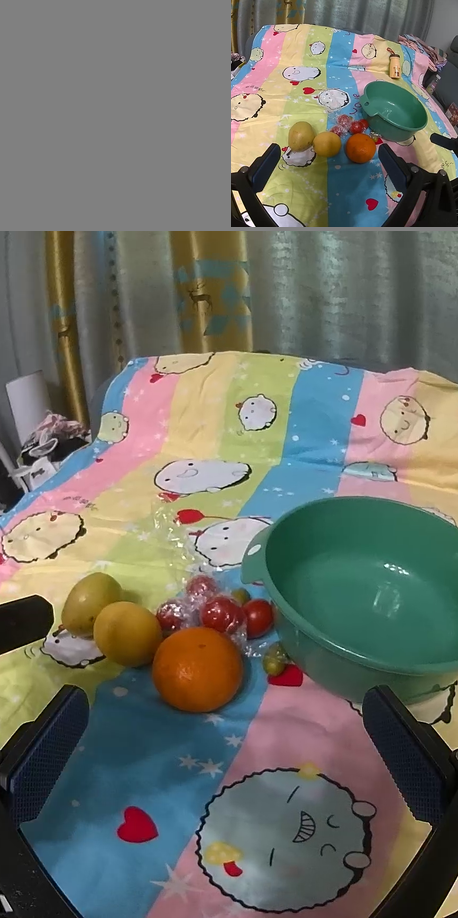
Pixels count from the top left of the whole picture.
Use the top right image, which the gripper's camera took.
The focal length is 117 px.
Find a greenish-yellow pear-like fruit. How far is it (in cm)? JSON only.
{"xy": [301, 136], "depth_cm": 21.6}
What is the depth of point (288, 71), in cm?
47.1
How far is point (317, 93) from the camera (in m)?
0.39
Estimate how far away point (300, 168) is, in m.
0.20
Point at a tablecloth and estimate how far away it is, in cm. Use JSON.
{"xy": [254, 78], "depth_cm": 40.4}
